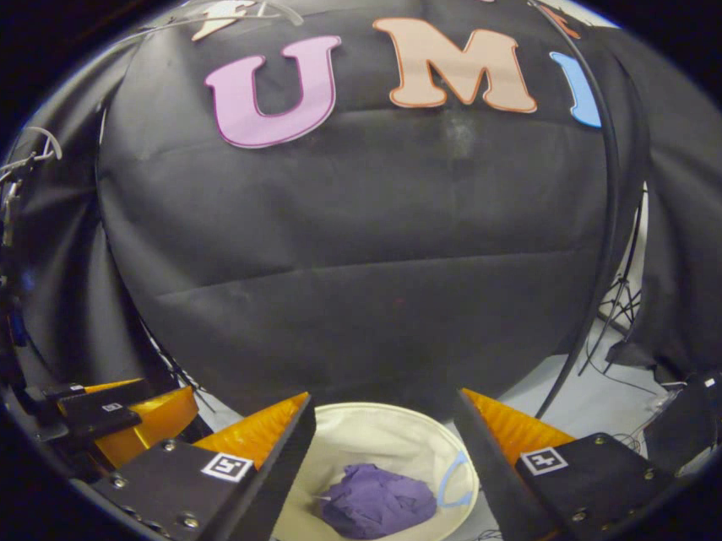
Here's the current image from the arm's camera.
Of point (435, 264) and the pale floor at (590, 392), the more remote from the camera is the pale floor at (590, 392).
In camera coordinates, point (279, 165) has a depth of 0.47 m.
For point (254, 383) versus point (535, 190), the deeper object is point (254, 383).
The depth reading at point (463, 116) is 0.43 m.
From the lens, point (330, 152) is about 0.46 m away.
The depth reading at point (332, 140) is 0.46 m.
